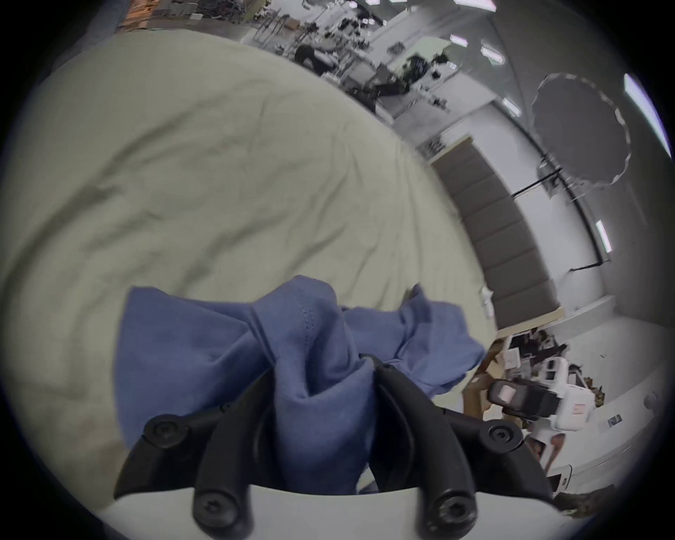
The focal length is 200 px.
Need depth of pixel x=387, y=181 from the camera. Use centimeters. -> 39.9
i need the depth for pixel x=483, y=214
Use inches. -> 34.3
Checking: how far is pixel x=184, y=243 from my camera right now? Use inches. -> 4.3
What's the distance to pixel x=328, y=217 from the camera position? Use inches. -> 8.5
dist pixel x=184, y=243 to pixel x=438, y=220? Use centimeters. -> 65.5
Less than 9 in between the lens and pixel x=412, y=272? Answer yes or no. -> no
